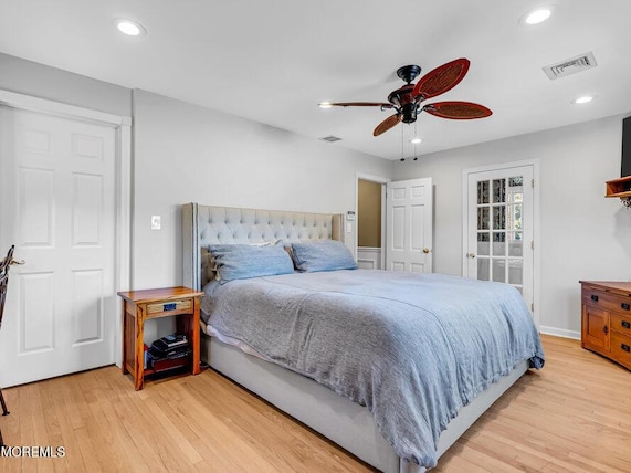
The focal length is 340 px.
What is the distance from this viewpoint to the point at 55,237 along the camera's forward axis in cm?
268

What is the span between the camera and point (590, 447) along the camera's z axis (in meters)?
1.89

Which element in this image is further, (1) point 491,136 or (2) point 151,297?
(1) point 491,136

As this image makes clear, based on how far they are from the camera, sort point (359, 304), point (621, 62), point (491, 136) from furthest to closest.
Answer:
1. point (491, 136)
2. point (621, 62)
3. point (359, 304)

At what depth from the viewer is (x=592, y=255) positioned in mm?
3794

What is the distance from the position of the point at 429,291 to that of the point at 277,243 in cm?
189

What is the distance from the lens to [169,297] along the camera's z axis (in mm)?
2618

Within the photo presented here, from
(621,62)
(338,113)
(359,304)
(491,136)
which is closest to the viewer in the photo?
(359,304)

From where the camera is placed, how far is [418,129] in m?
4.05

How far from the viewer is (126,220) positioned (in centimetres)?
292

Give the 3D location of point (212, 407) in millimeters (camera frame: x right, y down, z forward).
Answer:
(-693, 1147, 2282)

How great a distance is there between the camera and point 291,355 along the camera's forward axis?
6.75ft

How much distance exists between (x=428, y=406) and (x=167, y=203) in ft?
8.75

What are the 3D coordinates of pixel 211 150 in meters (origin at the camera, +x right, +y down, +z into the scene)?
(-1.05, -0.86, 3.42)

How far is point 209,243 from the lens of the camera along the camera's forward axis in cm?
327

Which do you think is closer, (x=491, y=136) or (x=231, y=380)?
(x=231, y=380)

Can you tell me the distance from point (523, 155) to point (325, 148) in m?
2.46

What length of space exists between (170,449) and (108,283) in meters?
1.68

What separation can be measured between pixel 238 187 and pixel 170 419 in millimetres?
2261

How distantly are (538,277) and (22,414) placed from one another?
5.01 meters

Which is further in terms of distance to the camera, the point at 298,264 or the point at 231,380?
the point at 298,264

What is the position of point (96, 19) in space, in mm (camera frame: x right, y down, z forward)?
(-1299, -1287, 2001)

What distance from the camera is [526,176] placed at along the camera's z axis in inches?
167
